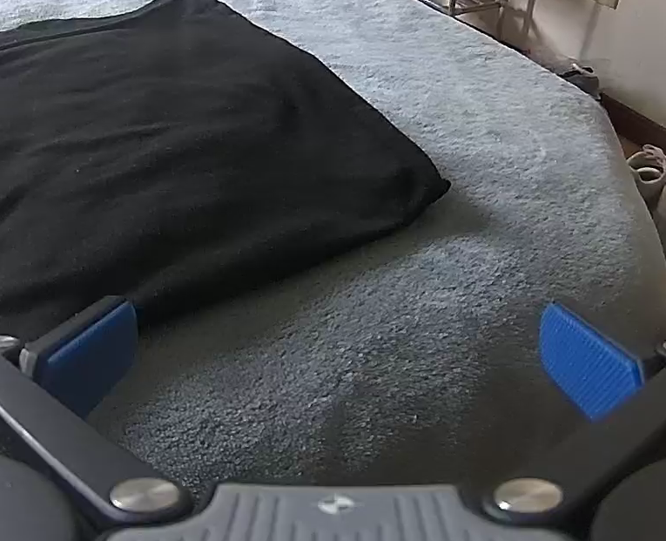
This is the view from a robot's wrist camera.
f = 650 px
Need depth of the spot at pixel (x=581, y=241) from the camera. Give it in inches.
From the viewpoint of this photo, the spot at pixel (x=581, y=241) is 8.5 in away.
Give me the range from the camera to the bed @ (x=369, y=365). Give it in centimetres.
The z-distance from the camera to the bed @ (x=369, y=365) is 16.3 cm.
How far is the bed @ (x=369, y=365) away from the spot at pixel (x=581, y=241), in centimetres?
The Euclidean distance from the bed @ (x=369, y=365) to the spot at pixel (x=581, y=241) measures 10.0 cm.
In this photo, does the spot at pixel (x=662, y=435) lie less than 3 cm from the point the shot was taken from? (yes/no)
No.
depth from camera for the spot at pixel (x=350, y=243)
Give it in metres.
The depth of the spot at pixel (x=350, y=243) is 0.190 m.
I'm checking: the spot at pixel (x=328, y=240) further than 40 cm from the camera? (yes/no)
No.
